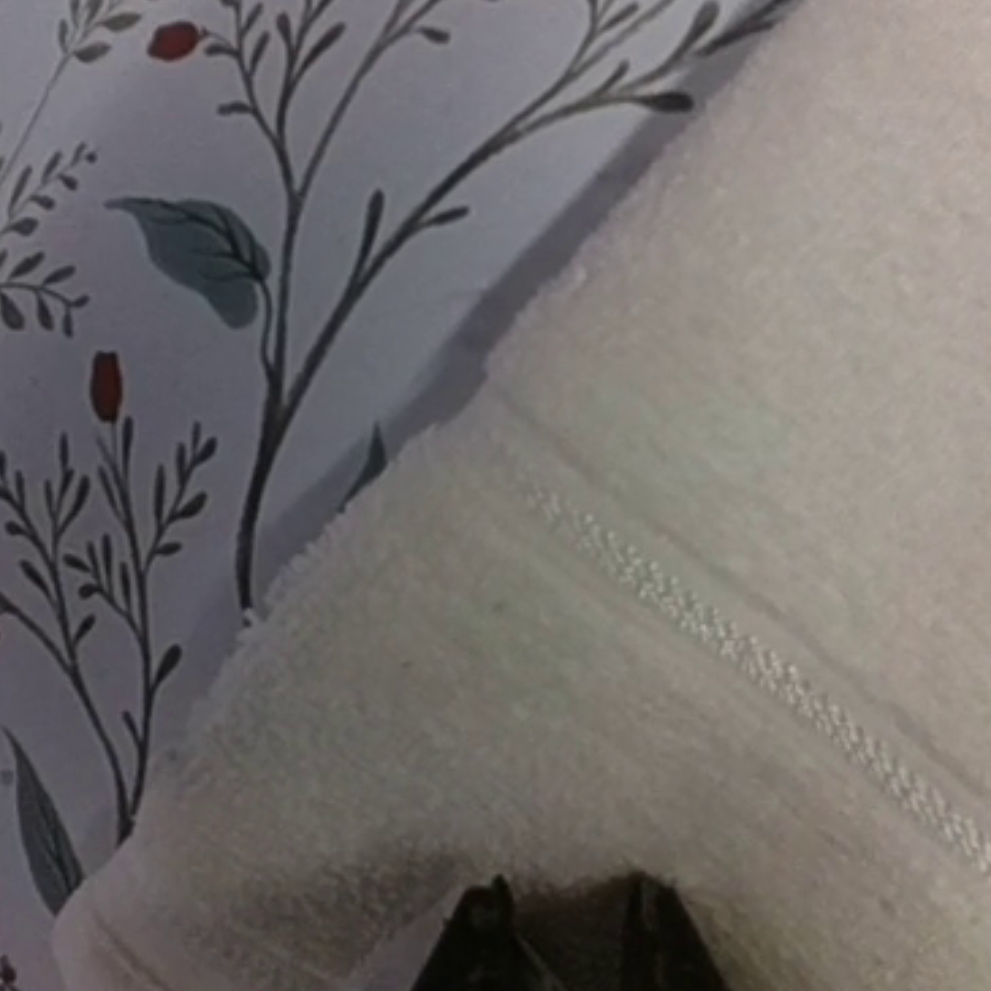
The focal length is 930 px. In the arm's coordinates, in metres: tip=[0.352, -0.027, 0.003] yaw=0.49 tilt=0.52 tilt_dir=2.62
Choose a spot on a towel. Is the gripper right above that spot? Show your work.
Towel: at (916, 563)
Going straight down, the gripper lands at: (575, 917)
Offset right in the image ≈ 0.035 m
Offset up in the image ≈ 0.042 m
Image right, in the arm's axes = (cos(yaw), sin(yaw)) = (cos(0.49), sin(0.49)) = (0.882, 0.471)
Image up, in the arm's axes = (-sin(yaw), cos(yaw)) = (-0.471, 0.882)
Move = offset right × image right + offset up × image up = 0.035 × (0.882, 0.471) + 0.042 × (-0.471, 0.882) = (0.011, 0.054) m
Goal = tip + move = (0.352, -0.027) + (0.011, 0.054) = (0.363, 0.027) m
Distance to move = √(0.011² + 0.054²) = 0.055 m
Lined up (within 0.02 m)? 0.055 ≥ 0.02, so no
